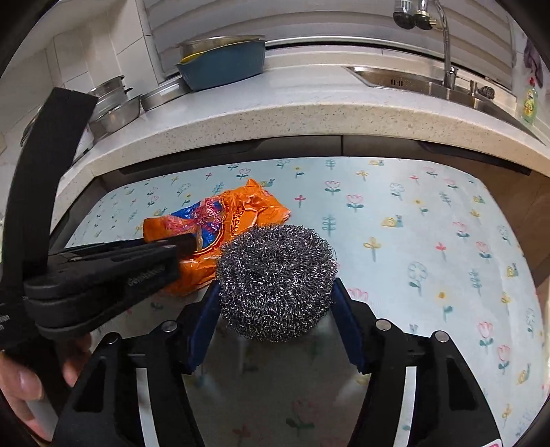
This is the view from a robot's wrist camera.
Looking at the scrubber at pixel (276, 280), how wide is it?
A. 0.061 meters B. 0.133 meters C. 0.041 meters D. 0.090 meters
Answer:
A. 0.061 meters
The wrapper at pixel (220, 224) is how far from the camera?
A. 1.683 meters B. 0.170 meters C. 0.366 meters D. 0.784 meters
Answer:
B. 0.170 meters
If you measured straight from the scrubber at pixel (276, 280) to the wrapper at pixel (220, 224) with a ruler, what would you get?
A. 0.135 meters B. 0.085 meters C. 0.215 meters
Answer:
B. 0.085 meters
